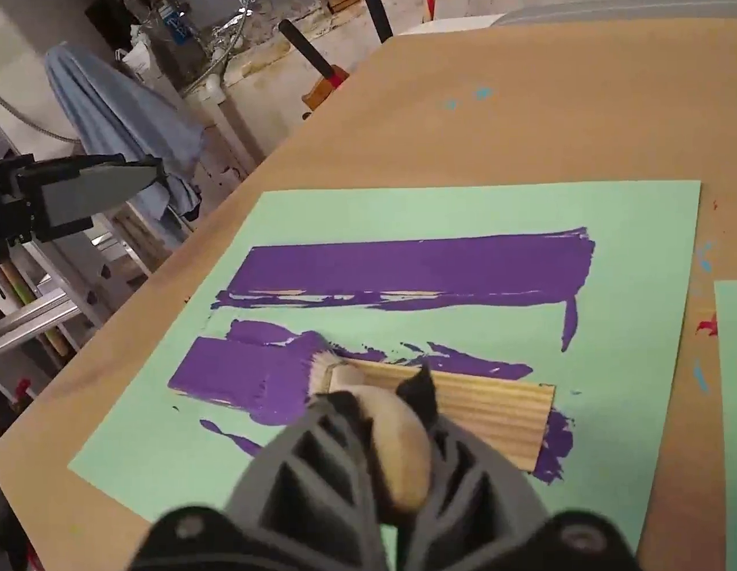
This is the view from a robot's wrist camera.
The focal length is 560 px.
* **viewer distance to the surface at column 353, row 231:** 32.6 centimeters.
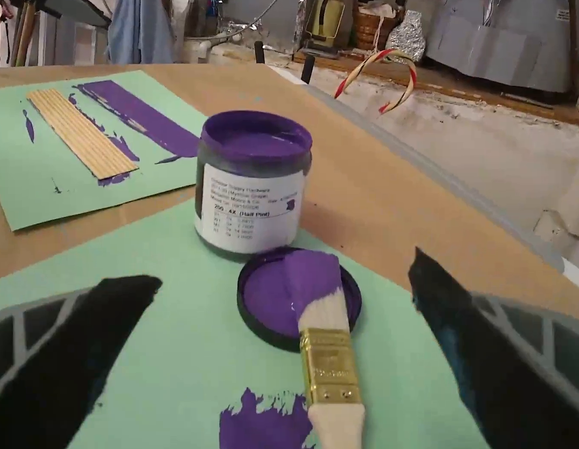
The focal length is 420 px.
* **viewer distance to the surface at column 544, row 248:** 33.3 centimeters.
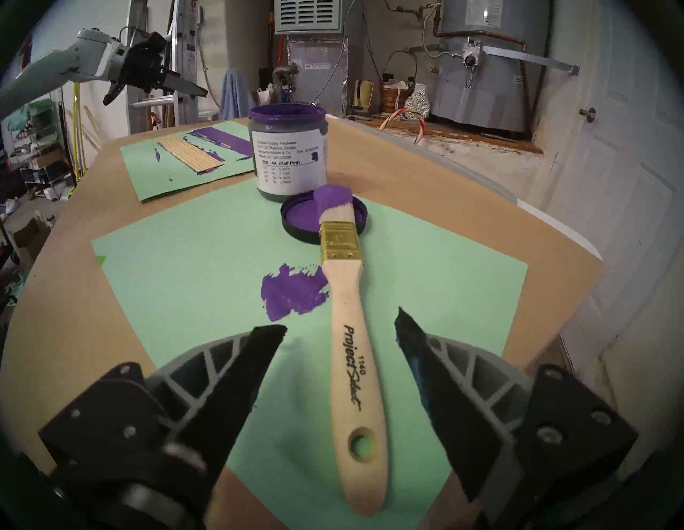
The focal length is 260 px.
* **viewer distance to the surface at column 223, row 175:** 29.0 centimeters.
